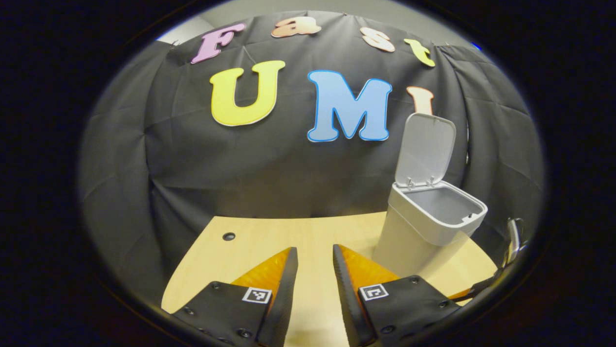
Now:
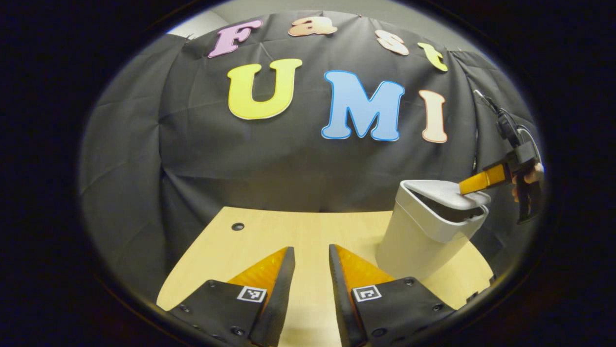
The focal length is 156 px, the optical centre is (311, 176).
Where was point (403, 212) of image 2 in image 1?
[396, 215]
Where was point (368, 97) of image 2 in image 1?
[355, 96]
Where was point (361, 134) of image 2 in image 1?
[348, 135]
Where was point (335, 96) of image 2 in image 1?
[319, 97]
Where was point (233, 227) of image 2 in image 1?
[225, 237]
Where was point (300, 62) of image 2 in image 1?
[283, 63]
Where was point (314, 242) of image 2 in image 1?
[307, 247]
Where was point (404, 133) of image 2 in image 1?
[394, 132]
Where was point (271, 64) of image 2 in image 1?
[253, 67]
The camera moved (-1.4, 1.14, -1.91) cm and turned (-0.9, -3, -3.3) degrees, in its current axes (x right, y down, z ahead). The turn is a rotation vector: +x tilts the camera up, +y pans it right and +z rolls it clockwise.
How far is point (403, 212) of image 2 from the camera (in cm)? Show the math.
In image 1: (396, 215)
Lens distortion: too large to triangulate
Estimated depth: about 32.9 cm
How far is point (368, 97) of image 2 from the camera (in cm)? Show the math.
In image 1: (355, 96)
Lens distortion: too large to triangulate
Estimated depth: about 53.5 cm
